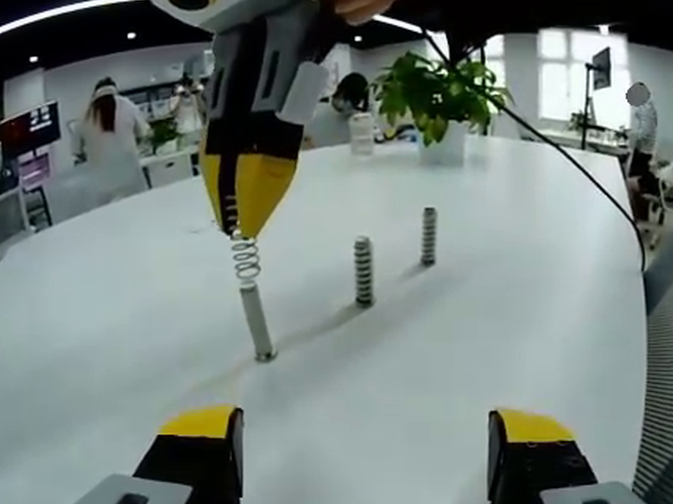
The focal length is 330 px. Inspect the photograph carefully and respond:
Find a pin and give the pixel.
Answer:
(257, 325)

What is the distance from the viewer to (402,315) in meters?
0.260

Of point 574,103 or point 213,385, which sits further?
point 574,103

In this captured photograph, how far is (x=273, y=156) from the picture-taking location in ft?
0.526

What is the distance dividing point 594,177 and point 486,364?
908 mm

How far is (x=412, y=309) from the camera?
0.872 ft

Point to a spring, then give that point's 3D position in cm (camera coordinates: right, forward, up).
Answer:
[241,257], at (-5.8, 19.8, -0.3)

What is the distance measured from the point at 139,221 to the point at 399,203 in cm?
53.3

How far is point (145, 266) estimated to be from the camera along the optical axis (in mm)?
393

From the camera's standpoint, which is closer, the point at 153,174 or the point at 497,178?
the point at 497,178

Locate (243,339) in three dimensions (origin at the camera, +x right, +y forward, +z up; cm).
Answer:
(-7.4, 24.8, -6.8)

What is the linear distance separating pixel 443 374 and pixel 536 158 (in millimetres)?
1163

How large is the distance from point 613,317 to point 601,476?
16.6 centimetres

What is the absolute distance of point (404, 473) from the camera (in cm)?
13.5

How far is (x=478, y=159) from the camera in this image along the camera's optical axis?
967 millimetres

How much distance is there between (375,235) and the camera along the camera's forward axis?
16.67 inches

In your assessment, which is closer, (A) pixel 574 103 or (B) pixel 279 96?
(B) pixel 279 96

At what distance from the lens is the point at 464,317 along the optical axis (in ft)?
0.809

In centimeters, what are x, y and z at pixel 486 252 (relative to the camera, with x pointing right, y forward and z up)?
(16.9, 35.1, 0.0)
